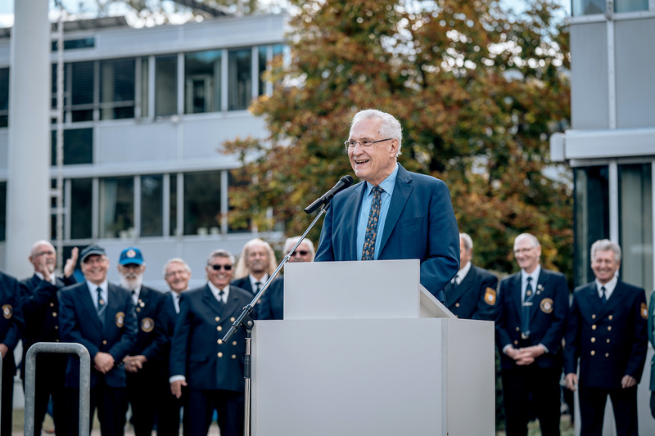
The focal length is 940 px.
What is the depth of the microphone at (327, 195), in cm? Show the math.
Edges: (305, 212), (352, 176)
Physical size across the line of sight ≈ 31.5 cm
Apparent size = √((352 − 305)² + (212 − 176)²) = 59 px
Depth = focal length × physical size / apparent size = 940 × 31.5 / 59 = 501.9 cm
